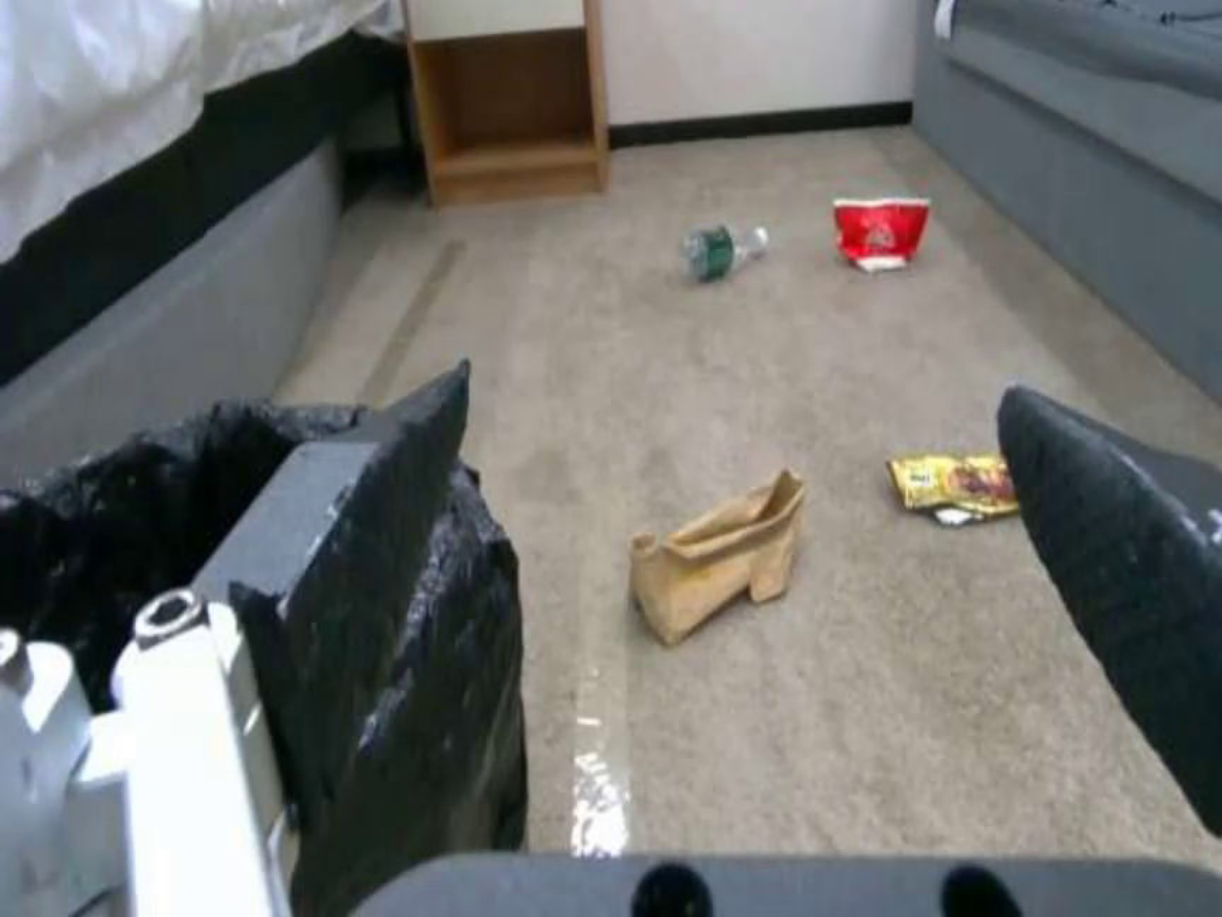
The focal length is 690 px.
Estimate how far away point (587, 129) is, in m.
1.67
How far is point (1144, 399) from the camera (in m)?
0.84
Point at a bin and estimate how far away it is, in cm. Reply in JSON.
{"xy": [127, 522], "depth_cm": 34.9}
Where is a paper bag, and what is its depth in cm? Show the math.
Pixel: (720, 555)
Opposite edges: (634, 600), (799, 525)
Size in the image = sqrt((799 - 634)^2 + (600 - 525)^2) = 181 px
Physical size ≈ 16.9 cm
Depth = focal length * physical size / size in the image = 690 * 16.9 / 181 = 64.4 cm
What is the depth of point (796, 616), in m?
0.62
